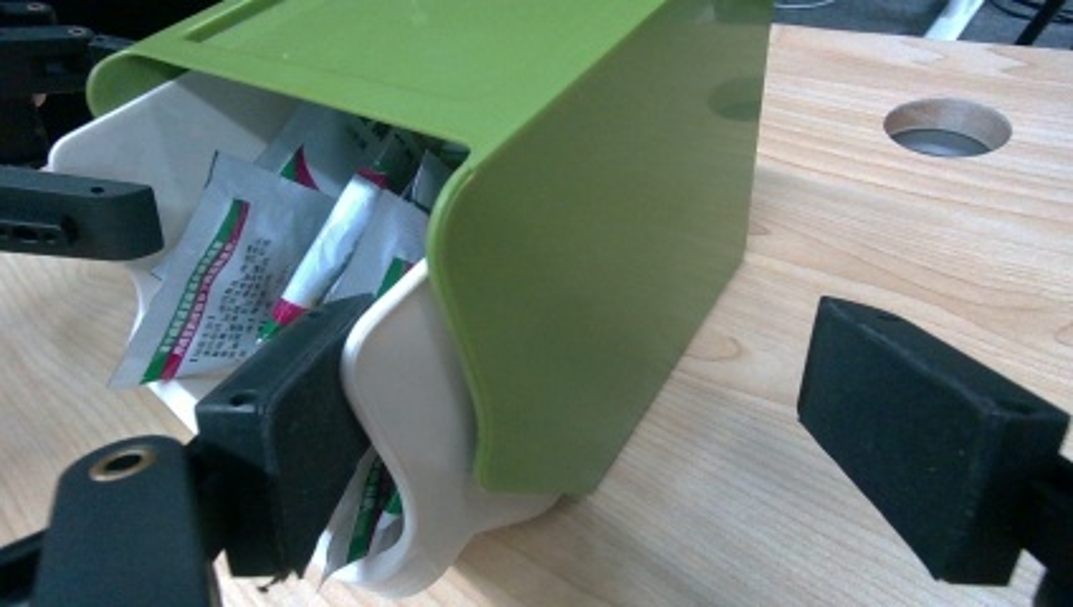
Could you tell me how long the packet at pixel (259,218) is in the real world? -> 6.7 centimeters
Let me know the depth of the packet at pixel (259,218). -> 15.9 centimeters
